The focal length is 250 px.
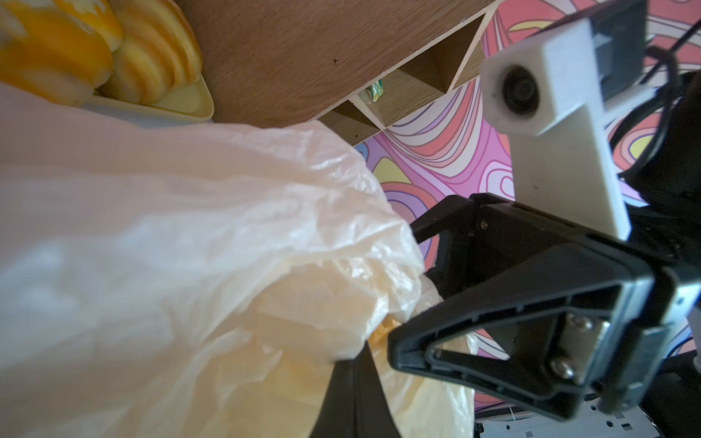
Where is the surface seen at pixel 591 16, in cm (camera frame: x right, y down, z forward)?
(7.7, -6.0, 7.9)

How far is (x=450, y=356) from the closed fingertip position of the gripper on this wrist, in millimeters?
41

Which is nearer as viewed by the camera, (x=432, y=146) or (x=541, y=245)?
(x=541, y=245)

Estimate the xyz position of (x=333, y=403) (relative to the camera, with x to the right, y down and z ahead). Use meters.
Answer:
(-0.005, 0.046, 0.063)

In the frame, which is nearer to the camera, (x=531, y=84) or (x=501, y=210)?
(x=531, y=84)

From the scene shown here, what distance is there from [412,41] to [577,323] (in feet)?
0.823

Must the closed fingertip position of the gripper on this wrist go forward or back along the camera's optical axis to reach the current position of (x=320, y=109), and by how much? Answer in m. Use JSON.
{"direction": "forward", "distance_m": 0.181}

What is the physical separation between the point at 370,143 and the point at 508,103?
558 millimetres

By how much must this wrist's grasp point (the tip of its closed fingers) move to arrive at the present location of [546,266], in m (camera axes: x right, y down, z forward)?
(0.072, -0.033, -0.004)

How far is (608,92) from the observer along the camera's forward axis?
87mm

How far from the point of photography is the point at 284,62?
0.275m

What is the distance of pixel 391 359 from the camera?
0.308 ft

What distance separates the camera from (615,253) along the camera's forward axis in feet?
0.299

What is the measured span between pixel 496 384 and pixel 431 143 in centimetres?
57.7

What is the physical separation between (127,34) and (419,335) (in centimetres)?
29.9

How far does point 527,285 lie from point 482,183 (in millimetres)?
575

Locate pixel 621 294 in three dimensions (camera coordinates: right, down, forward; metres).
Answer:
(0.087, 0.024, 0.079)

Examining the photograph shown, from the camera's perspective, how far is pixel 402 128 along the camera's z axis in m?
0.622

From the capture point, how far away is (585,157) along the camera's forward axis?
0.317ft

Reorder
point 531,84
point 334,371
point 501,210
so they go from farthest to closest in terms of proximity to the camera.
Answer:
point 501,210
point 531,84
point 334,371

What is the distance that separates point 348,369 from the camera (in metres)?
0.075

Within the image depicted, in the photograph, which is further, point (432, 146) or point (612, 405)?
point (432, 146)

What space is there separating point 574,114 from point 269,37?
0.296 m

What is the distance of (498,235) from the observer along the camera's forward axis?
0.130 metres

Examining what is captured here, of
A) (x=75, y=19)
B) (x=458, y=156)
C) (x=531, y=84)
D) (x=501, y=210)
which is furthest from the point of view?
(x=458, y=156)

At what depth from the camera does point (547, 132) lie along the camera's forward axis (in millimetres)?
104

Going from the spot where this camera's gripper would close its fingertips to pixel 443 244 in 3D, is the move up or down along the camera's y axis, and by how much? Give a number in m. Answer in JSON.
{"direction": "up", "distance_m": 0.034}
